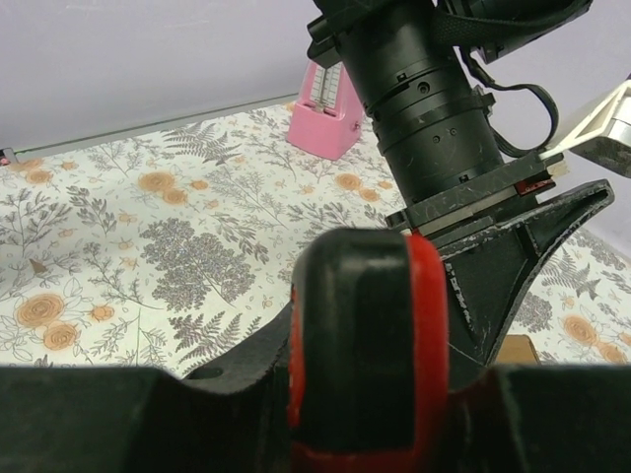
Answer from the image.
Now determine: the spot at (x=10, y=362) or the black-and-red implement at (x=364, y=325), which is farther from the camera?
the spot at (x=10, y=362)
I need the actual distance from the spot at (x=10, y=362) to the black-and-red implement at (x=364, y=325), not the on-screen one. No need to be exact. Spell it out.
forty-four centimetres
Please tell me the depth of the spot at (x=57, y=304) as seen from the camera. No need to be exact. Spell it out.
forty-three centimetres
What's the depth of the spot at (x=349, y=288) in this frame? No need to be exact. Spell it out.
six centimetres
